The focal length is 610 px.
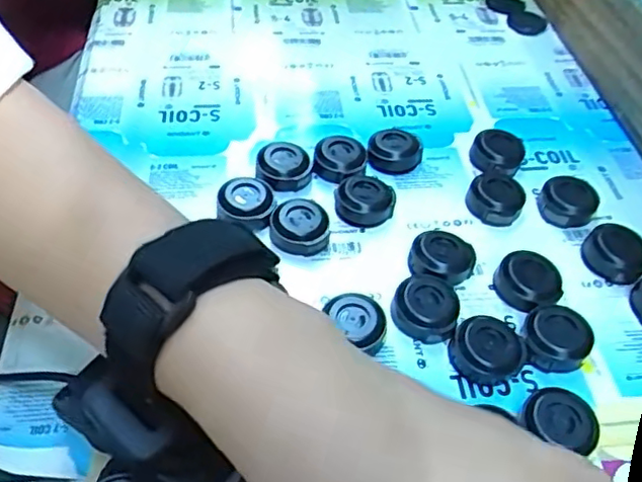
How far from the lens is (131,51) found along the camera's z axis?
0.425 meters

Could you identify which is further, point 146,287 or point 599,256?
point 599,256

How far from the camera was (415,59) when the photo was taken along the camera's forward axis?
0.435 meters

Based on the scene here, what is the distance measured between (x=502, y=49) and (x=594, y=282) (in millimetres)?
215

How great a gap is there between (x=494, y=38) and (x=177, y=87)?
0.780 ft

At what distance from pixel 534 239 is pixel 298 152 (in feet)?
0.446

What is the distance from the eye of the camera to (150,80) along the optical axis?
0.400 metres

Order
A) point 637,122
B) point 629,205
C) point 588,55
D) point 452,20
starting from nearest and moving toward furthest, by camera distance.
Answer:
point 629,205, point 637,122, point 588,55, point 452,20

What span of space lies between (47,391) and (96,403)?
0.227ft

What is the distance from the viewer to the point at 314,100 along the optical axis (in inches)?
15.65

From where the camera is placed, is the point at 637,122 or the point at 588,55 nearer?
the point at 637,122

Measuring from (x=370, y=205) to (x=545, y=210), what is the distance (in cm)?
9.7

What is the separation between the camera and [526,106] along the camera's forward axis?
1.329 feet

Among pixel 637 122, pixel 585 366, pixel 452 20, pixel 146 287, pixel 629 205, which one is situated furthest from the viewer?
pixel 452 20

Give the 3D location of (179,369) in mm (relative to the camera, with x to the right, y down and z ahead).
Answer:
(-38, 34, 164)

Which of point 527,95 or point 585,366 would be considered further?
point 527,95

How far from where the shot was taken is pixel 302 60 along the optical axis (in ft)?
1.382

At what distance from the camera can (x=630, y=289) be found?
30.4 centimetres

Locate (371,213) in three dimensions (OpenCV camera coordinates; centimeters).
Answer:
(2.6, -1.4, 31.7)

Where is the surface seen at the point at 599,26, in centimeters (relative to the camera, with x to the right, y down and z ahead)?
(18.7, -14.3, 41.1)

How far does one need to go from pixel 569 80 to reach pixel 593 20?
0.136 ft

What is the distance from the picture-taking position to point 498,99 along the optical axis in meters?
0.409

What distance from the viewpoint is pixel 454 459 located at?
147 mm
